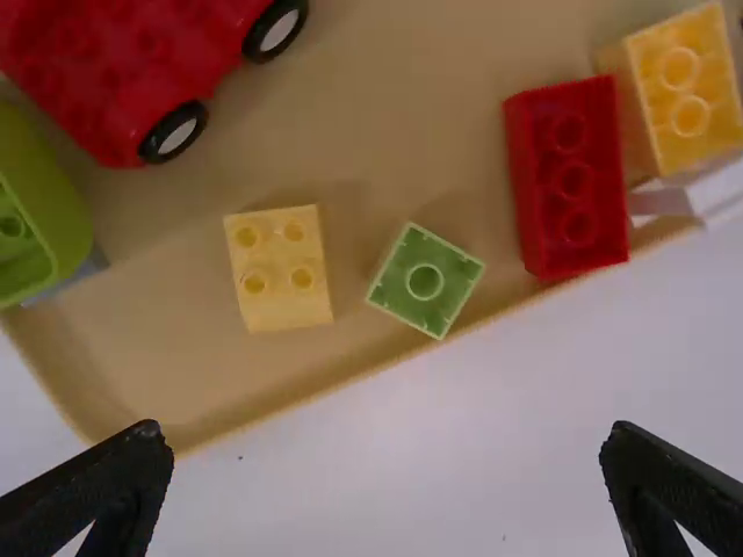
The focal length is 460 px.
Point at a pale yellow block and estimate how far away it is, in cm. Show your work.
Location: (279, 268)
Opposite edges: (232, 276), (324, 263)
Apparent size = √((324 − 232)² + (276 − 263)²) = 93 px
Actual size ≈ 3.3 cm
Distance = focal length × actual size ÷ apparent size = 460 × 3.3 ÷ 93 = 16.3 cm
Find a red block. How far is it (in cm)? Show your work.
Location: (570, 179)
Opposite edges: (557, 84), (577, 275)
Apparent size = √((577 − 557)² + (275 − 84)²) = 192 px
Actual size ≈ 6.7 cm
Distance = focal length × actual size ÷ apparent size = 460 × 6.7 ÷ 192 = 16.1 cm
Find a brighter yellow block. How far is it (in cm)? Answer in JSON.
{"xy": [685, 87], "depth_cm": 15.2}
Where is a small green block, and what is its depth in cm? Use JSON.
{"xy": [424, 281], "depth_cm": 16.6}
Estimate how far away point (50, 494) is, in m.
0.063
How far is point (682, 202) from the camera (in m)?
0.147
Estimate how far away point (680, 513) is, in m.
0.071
